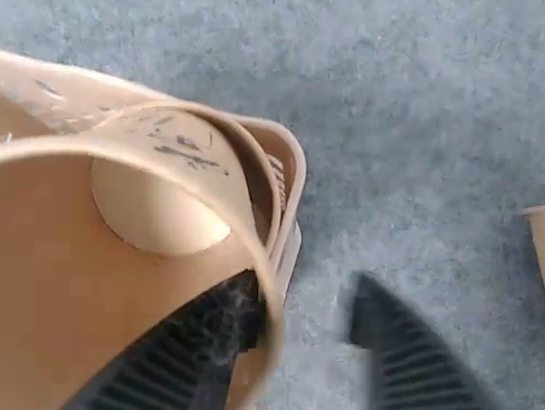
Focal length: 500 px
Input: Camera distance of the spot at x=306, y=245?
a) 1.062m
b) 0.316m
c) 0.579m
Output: b
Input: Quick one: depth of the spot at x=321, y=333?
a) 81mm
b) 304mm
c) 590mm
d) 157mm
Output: b
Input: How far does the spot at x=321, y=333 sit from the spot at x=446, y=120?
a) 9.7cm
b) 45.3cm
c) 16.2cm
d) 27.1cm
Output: c
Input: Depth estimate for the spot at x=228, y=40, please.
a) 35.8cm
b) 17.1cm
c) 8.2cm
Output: a
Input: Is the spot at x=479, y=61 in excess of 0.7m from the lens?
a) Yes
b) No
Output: b
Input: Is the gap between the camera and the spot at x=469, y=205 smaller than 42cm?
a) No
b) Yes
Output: b
